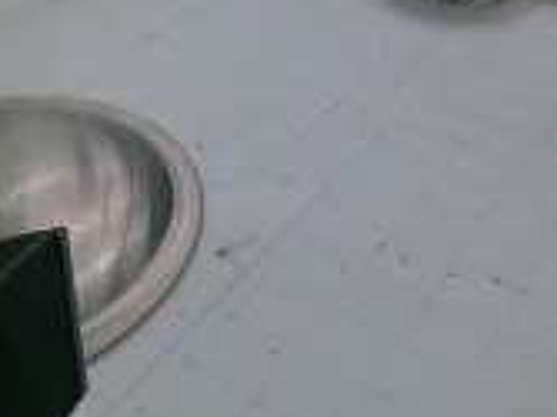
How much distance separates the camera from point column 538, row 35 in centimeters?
around 34.7 cm
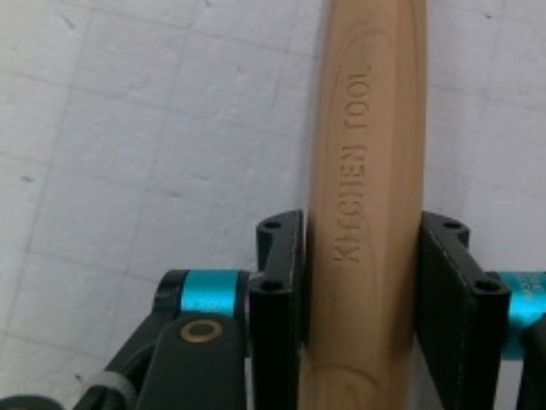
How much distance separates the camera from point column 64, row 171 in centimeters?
around 11.9 cm
